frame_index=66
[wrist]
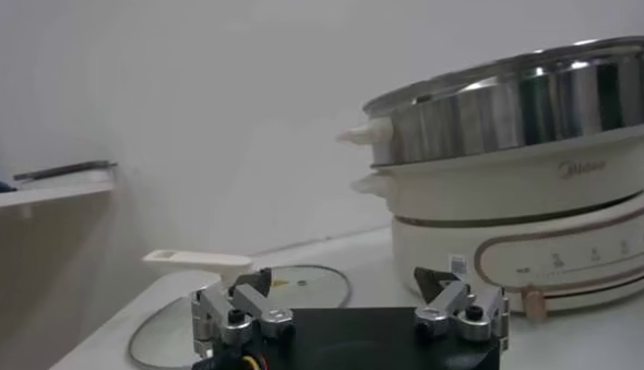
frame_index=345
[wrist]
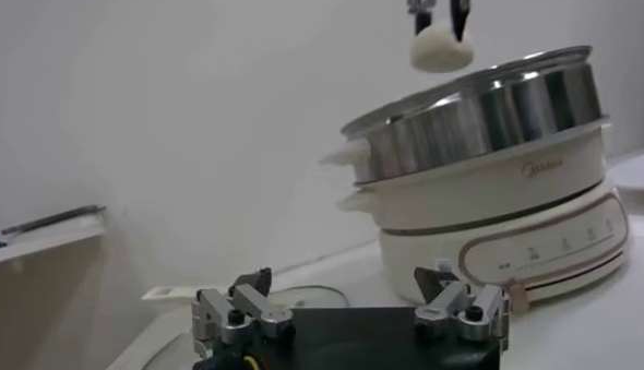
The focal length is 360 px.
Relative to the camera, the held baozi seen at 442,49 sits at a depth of 43.7 centimetres.
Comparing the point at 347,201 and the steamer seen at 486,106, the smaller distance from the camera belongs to the steamer seen at 486,106.
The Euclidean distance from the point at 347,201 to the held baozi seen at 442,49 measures 22.0 centimetres.
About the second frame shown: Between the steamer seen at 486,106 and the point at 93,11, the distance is 77.0 centimetres.
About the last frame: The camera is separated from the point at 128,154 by 74.6 centimetres.
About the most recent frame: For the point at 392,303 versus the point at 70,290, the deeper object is the point at 70,290.
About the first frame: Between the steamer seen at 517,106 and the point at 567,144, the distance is 4.9 centimetres.
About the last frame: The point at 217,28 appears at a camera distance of 73.9 centimetres.
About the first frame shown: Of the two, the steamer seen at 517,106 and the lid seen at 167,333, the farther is the lid.
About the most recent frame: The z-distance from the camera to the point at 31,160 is 73.3 centimetres.
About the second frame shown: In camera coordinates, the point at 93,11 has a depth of 71.5 centimetres.
